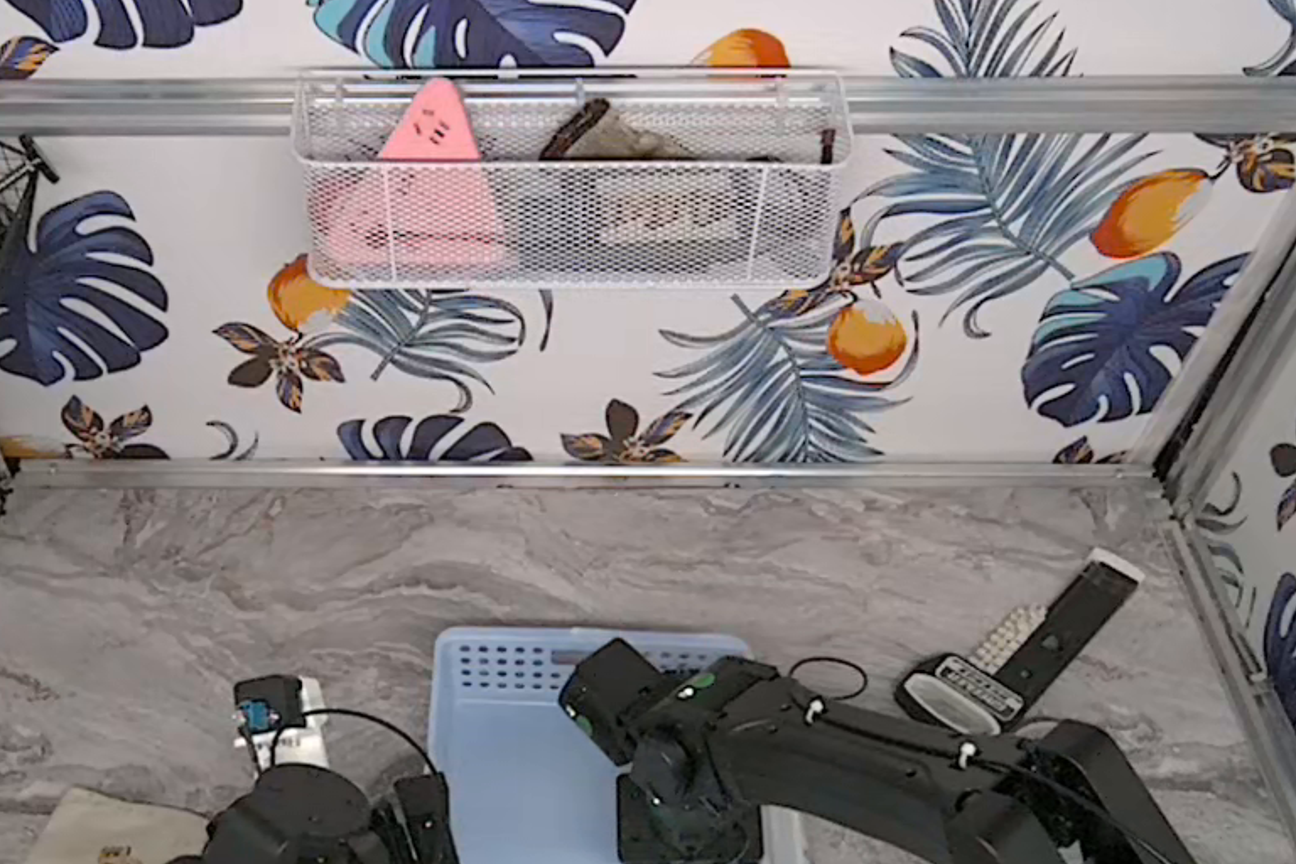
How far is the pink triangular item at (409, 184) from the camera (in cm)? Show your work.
Edges: (409, 100), (409, 269)
Real size ≈ 11.7 cm
Size in pixels = 269 - 100 = 169 px
Focal length ≈ 1260 px
Distance = focal length × real size / size in pixels = 1260 × 11.7 / 169 = 87.2 cm
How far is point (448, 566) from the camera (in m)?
1.163
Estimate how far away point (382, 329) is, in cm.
116.1
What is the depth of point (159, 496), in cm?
121.9
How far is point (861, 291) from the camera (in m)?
1.126
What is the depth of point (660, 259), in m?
0.916
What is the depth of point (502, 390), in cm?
121.2
